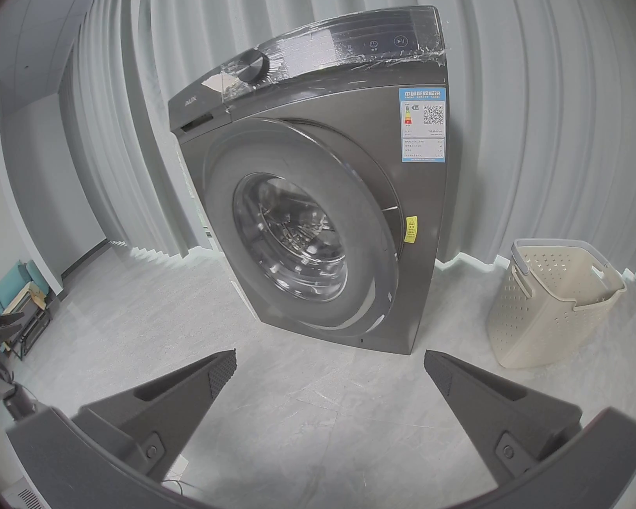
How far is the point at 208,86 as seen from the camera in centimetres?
30.5

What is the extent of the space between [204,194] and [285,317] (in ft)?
1.567

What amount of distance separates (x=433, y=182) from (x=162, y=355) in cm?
118.1

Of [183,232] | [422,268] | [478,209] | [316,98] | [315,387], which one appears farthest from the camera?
[183,232]

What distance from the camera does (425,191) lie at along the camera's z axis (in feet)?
0.976

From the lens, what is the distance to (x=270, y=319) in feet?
2.540

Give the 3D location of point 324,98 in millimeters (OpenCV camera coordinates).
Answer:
(8, -241, 264)

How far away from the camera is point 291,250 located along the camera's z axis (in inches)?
23.41

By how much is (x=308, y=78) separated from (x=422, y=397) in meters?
0.808

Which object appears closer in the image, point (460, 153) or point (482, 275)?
point (460, 153)

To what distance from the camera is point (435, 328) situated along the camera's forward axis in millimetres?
668

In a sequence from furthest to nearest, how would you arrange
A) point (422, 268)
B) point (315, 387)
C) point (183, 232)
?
point (183, 232)
point (315, 387)
point (422, 268)

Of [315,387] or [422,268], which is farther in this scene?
[315,387]

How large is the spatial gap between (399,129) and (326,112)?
117 millimetres

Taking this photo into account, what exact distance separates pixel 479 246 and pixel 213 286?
1.441 metres

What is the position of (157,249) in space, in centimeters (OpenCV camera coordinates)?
(-141.5, -3.6, 151.3)

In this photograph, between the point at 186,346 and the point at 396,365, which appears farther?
the point at 186,346

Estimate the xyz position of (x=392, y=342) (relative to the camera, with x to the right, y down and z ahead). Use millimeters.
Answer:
(227, 274, 574)

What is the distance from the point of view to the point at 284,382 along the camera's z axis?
0.616 meters

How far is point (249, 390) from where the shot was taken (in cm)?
60.4

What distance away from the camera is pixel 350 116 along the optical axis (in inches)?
10.68

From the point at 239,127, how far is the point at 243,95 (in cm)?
6.3

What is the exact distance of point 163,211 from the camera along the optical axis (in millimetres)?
1159
